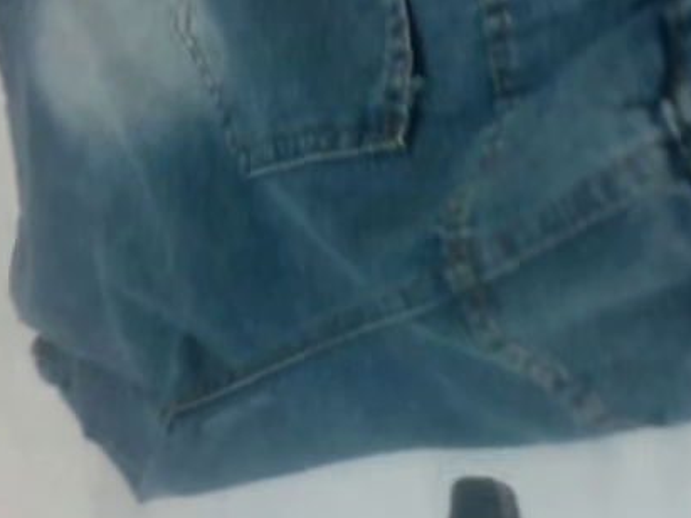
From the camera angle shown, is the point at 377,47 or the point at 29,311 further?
the point at 29,311

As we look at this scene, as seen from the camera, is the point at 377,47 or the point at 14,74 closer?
the point at 377,47

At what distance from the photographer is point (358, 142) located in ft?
0.996

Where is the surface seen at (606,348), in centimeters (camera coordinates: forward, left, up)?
(22.9, -5.9, -2.0)

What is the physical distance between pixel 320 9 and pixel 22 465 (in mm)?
416

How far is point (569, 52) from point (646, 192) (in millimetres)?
61

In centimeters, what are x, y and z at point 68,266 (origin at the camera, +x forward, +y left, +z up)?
(47.7, 12.6, -0.4)

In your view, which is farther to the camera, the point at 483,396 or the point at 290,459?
the point at 290,459

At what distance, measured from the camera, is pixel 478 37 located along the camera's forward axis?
0.277 m

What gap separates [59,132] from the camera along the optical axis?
1.532 ft

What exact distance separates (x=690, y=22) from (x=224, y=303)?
21.8 centimetres

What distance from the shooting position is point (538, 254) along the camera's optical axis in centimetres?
22.5

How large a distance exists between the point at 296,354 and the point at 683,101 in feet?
0.609

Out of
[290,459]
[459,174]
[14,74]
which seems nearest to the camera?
[459,174]

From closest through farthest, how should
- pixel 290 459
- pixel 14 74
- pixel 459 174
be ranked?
pixel 459 174
pixel 290 459
pixel 14 74

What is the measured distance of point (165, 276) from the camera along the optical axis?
1.318 feet

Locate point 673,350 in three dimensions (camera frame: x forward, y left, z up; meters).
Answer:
(0.217, -0.071, -0.020)

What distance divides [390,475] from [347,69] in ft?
0.457

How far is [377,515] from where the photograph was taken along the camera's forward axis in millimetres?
361

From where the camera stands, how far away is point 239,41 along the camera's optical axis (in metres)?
0.359

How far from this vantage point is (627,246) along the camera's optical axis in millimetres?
206

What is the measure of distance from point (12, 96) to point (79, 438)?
0.184 m

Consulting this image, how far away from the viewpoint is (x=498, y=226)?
0.235 meters
